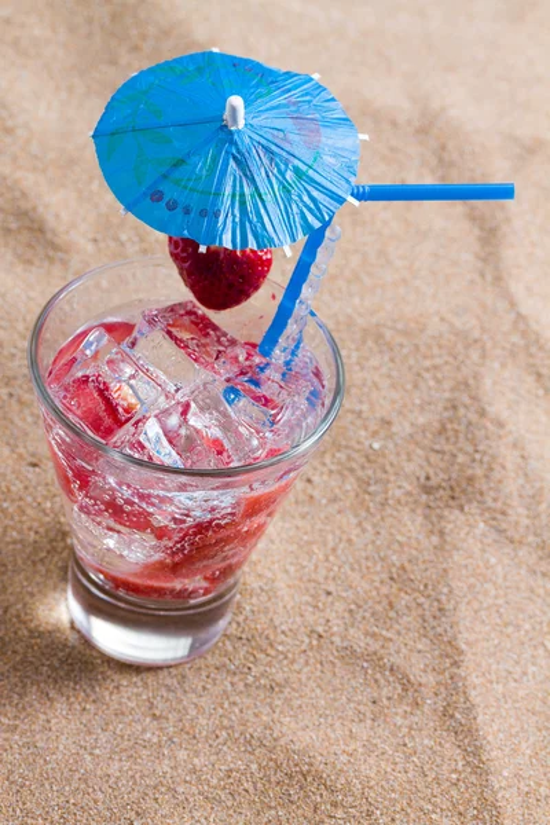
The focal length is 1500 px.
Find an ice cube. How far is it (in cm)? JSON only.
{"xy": [204, 338], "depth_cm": 44.8}
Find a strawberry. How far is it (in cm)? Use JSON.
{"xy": [220, 271], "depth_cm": 42.2}
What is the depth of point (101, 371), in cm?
43.0
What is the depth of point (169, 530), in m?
0.42
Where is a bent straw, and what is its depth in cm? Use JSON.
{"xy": [377, 197], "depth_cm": 41.6}
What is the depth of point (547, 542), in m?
0.55
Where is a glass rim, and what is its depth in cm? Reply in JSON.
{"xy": [149, 464], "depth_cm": 39.8}
